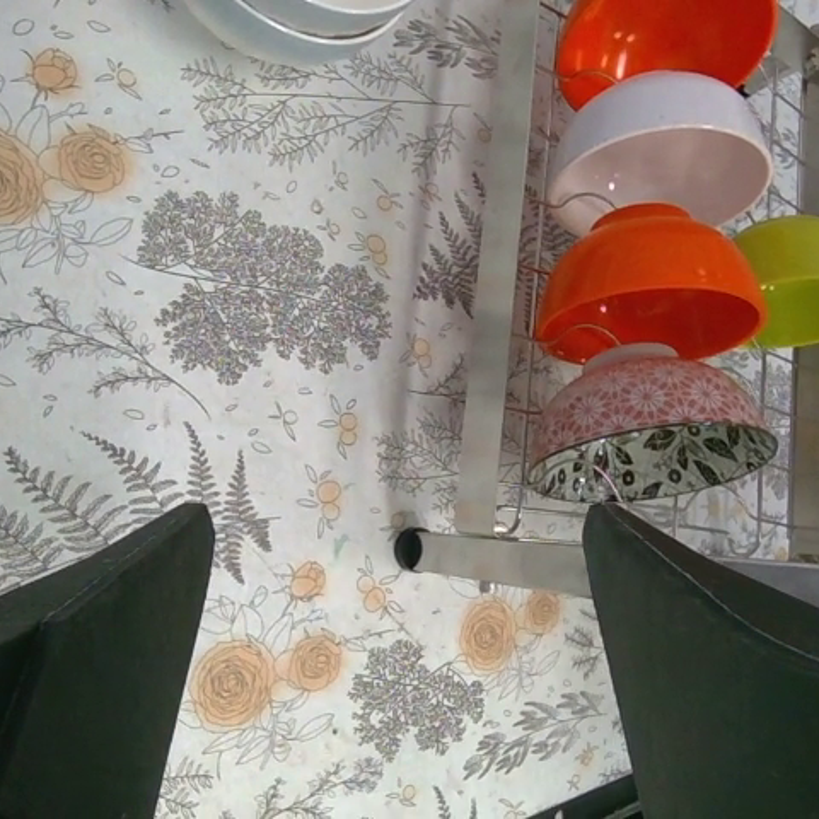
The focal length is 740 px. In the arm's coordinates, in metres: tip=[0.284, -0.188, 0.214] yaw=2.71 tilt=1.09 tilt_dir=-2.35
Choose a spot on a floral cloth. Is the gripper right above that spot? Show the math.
Floral cloth: at (81, 246)
Spot straight below the gripper: (150, 501)
Offset right in the image ≈ -0.034 m
Offset up in the image ≈ 0.107 m
Image right, in the arm's axes = (cos(yaw), sin(yaw)) = (cos(2.71), sin(2.71)) = (-0.908, 0.418)
Image up, in the arm's axes = (-sin(yaw), cos(yaw)) = (-0.418, -0.908)
Move = offset right · image right + offset up · image up = -0.034 · (-0.908, 0.418) + 0.107 · (-0.418, -0.908) = (-0.014, -0.111) m
New position = tip + move = (0.284, -0.188) + (-0.014, -0.111) = (0.270, -0.299) m
Length of the move = √((-0.014)² + (-0.111)²) = 0.112 m
Lined up (within 0.02 m)? 0.112 ≥ 0.02, so no
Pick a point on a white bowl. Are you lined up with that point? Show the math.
White bowl: at (662, 144)
Spot straight below the gripper: (150, 501)
Offset right in the image ≈ 0.197 m
Offset up in the image ≈ 0.168 m
Image right, in the arm's axes = (cos(yaw), sin(yaw)) = (cos(2.71), sin(2.71)) = (-0.908, 0.418)
Image up, in the arm's axes = (-sin(yaw), cos(yaw)) = (-0.418, -0.908)
Move = offset right · image right + offset up · image up = 0.197 · (-0.908, 0.418) + 0.168 · (-0.418, -0.908) = (-0.249, -0.070) m
New position = tip + move = (0.284, -0.188) + (-0.249, -0.070) = (0.035, -0.258) m
Length of the move = √((-0.249)² + (-0.070)²) = 0.259 m
Lined up (within 0.02 m)? 0.259 ≥ 0.02, so no
